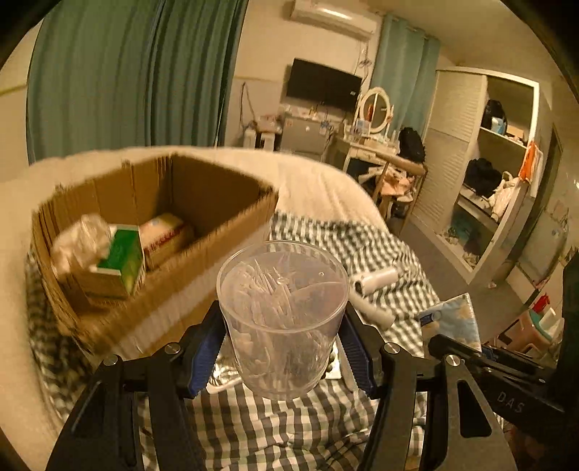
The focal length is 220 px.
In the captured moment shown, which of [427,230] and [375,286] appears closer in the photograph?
[375,286]

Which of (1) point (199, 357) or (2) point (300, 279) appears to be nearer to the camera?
(1) point (199, 357)

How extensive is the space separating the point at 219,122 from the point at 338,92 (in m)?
1.271

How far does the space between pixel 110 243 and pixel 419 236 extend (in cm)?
247.8

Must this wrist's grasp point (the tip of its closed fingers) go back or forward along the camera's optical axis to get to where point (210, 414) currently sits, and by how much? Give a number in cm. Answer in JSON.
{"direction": "forward", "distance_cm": 3.8}

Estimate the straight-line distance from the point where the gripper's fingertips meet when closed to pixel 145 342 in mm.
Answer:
110

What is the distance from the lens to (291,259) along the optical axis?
121mm

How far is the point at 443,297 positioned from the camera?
1.311 meters

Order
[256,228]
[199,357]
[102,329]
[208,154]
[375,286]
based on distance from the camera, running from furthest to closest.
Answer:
[208,154]
[375,286]
[256,228]
[102,329]
[199,357]

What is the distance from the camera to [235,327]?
0.092 meters

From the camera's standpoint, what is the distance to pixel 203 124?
2013 millimetres

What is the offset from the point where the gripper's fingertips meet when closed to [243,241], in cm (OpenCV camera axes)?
(-3.9, -4.3, 10.0)

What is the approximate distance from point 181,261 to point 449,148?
2592mm

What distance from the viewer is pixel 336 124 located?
1999mm

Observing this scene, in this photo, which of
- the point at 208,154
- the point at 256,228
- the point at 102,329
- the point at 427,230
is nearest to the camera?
the point at 102,329

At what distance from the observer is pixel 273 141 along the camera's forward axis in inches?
68.70

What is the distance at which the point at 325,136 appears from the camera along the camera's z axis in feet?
6.109

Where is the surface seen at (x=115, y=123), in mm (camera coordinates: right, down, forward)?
(-1493, -1130, 1359)

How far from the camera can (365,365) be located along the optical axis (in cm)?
7.2

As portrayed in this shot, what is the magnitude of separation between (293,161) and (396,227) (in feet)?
5.991

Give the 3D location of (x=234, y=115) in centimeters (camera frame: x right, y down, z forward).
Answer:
(-47.8, -137.4, 196.2)

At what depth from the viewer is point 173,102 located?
1845mm

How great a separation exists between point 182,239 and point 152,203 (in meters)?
0.092

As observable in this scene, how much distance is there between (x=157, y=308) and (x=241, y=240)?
110mm

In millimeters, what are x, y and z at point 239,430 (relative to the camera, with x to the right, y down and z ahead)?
(-40, 175, 160)

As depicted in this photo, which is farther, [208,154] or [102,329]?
[208,154]

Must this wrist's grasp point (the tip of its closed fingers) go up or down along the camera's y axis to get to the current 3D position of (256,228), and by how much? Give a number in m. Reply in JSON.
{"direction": "up", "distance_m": 0.058}
